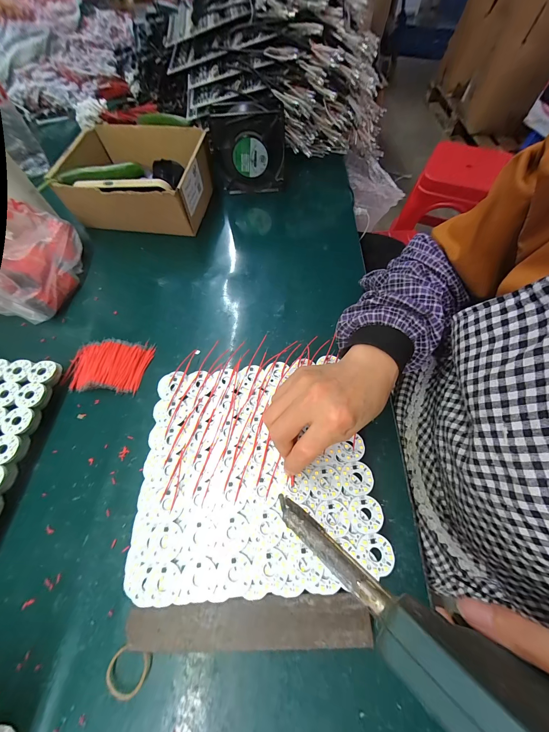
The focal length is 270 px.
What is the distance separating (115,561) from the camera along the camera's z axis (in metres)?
0.26

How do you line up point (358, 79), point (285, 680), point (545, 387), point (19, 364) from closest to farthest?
point (545, 387) < point (285, 680) < point (19, 364) < point (358, 79)

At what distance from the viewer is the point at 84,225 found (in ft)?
1.56

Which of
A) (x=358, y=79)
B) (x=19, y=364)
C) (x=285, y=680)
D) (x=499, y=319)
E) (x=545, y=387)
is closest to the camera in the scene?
(x=545, y=387)

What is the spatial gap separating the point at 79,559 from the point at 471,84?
8.492ft

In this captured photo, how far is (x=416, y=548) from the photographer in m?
0.25

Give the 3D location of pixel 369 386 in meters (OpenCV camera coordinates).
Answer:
(0.083, 0.018, 0.234)

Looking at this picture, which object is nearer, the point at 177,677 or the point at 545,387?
the point at 545,387

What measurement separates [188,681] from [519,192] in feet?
1.58

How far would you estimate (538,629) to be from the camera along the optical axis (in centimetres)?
15.0

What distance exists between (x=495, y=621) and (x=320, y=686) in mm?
149

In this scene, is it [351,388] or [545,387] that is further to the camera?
[351,388]

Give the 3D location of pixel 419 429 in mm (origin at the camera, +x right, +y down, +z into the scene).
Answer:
(177, 78, 324)

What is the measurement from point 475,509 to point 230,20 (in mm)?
738

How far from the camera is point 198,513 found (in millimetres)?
255

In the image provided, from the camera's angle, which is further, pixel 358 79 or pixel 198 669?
pixel 358 79

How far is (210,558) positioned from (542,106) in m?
1.90

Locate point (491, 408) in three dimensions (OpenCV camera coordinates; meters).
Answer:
(0.151, 0.030, 0.186)

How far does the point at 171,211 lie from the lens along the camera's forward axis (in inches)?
16.51

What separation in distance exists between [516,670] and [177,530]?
0.24 meters

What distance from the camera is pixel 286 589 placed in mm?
226

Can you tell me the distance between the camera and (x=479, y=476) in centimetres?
19.7

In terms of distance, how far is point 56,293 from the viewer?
393 millimetres
